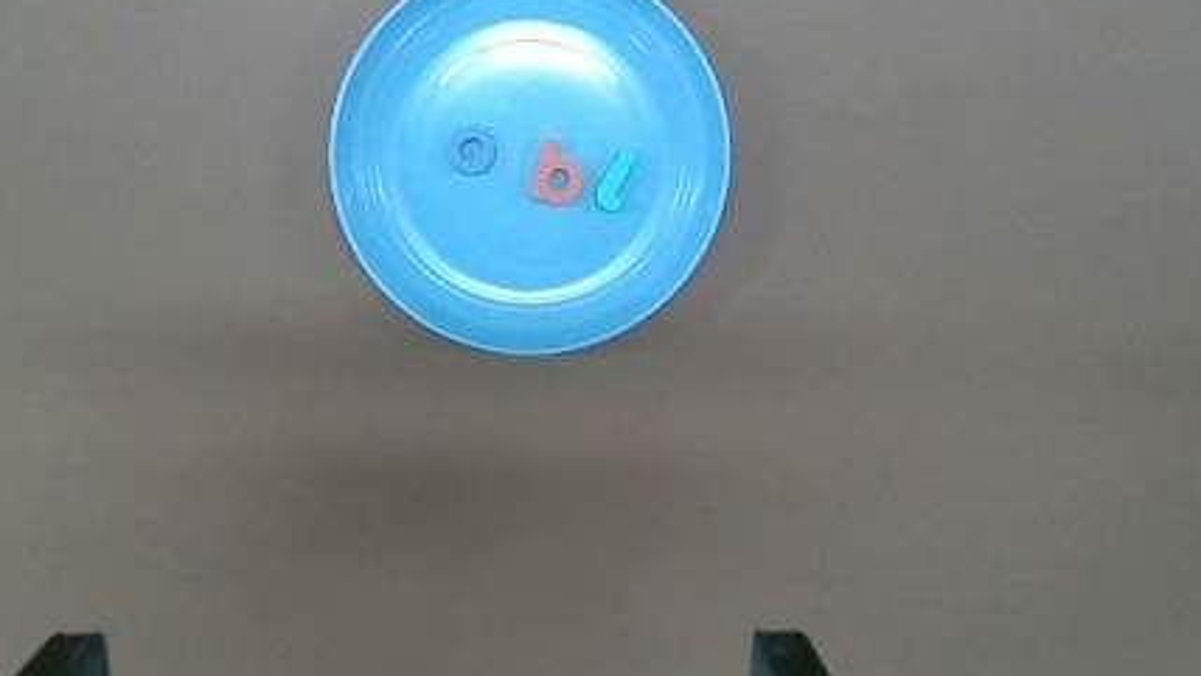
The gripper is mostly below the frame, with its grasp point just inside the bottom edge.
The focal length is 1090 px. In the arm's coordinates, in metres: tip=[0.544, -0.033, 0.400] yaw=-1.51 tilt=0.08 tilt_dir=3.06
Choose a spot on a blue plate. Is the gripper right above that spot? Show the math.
Blue plate: at (528, 122)
Where the gripper would land: (491, 238)
Gap right in the picture ≈ 0.020 m
Gap up in the picture ≈ 0.059 m
Picture right, in the arm's axes = (cos(yaw), sin(yaw)) = (cos(-1.51), sin(-1.51)) = (0.061, -0.998)
Picture up, in the arm's axes = (-sin(yaw), cos(yaw)) = (0.998, 0.061)
Move = gap right × picture right + gap up × picture up = 0.020 × (0.061, -0.998) + 0.059 × (0.998, 0.061) = (0.060, -0.016) m
Goal = tip + move = (0.544, -0.033) + (0.060, -0.016) = (0.604, -0.049) m
Distance to move = √(0.060² + (-0.016)²) = 0.062 m
Lined up (within 0.02 m)? 0.062 ≥ 0.02, so no
